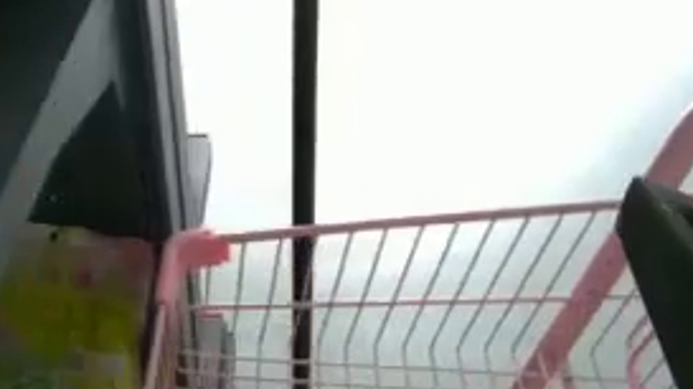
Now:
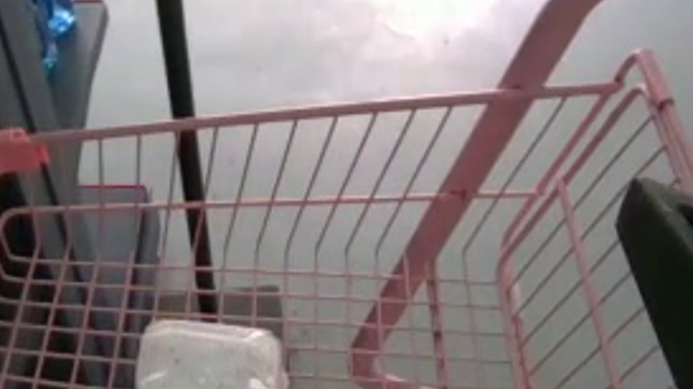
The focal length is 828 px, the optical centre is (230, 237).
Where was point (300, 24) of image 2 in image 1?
[351, 167]
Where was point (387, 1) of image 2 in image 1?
[430, 147]
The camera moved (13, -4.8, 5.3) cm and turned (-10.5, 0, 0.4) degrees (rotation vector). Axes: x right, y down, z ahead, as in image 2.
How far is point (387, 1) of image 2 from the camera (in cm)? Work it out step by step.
Same point in image 1: (430, 147)
Lens distortion: small
With the camera's turn undone = (430, 147) rotated by (10.5, 0, -0.4) degrees = (436, -13)
Disparity in x = 436 − 387 = 49 px
Pixels from centre = 436 − 230 = 206 px
Depth = (focal length × move right − pixels from centre × move ahead) / disparity = (828 × 13 − 206 × 5.3) / 49 = (10764 − 1091.8) / 49 = 9672.2 / 49 = 197.4 cm
